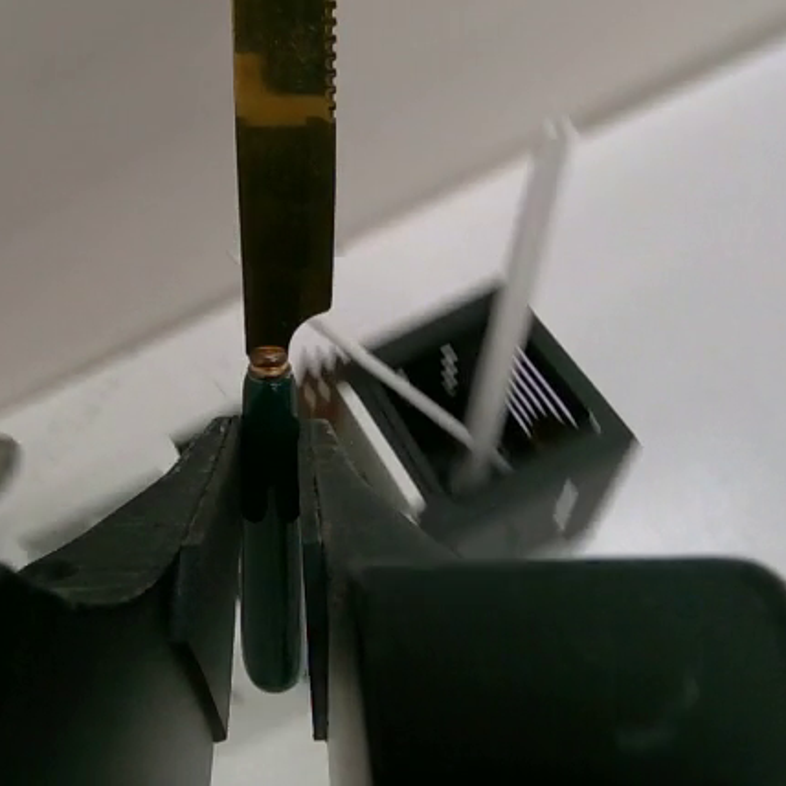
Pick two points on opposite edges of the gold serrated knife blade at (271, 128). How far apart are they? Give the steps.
True size ≈ 1.5 cm
Opposite edges: (238, 129), (333, 128)
Apparent size = sqrt((333 - 238)^2 + (129 - 128)^2) = 95 px
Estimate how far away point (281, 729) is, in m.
0.396
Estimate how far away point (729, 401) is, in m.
0.447
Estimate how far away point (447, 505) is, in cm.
31.3
